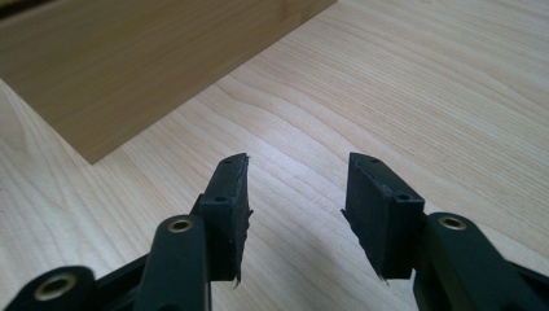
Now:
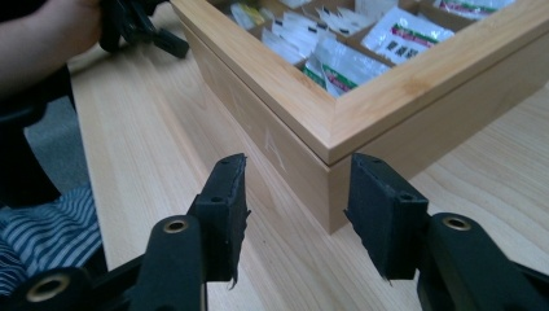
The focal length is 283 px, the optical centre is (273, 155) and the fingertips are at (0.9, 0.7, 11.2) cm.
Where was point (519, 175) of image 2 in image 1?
[304, 76]
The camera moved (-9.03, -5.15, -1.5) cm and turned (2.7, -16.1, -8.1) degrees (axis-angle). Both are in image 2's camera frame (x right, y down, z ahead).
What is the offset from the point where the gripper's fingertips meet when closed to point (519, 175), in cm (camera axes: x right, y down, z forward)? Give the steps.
Match in image 1: (304, 76)
Lens distortion: small
Corrected for the turn = (304, 76) rotated by (-2.7, 16.1, 8.1) degrees = (399, 96)
Disparity in x = 399 - 519 = -120 px
Pixels from centre = 399 - 273 = 126 px
Depth = (focal length * move right - pixels from centre * move ahead) / disparity = (283 * (-9.03) - 126 * (-1.5)) / (-120) = (-2555.49 - (-189)) / (-120) = -2366.49 / (-120) = 19.7 cm
Right of the camera ~ 17.3 cm
Down from the camera ~ 1.4 cm
From the fingertips = (right, down, depth) - fingertips = (17.3, 1.4, 19.7) - (0.9, 0.7, 11.2) = (16.4, 0.7, 8.5) cm
Between the fingers? no
